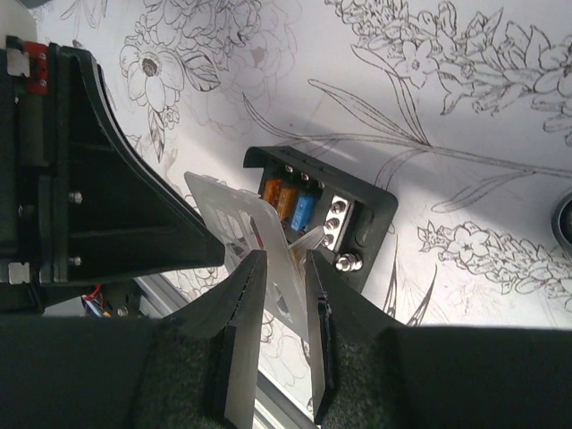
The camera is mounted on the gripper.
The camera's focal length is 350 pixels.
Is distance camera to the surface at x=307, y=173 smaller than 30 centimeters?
Yes.
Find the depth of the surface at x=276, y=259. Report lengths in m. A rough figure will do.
Maybe 0.16 meters.
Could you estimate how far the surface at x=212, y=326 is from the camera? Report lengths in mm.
Close to 70 millimeters.
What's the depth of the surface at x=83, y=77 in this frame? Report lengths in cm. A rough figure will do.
Estimated at 14 centimeters.
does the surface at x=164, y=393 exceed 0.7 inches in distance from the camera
Yes.
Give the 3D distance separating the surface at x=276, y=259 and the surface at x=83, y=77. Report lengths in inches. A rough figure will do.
Around 4 inches.
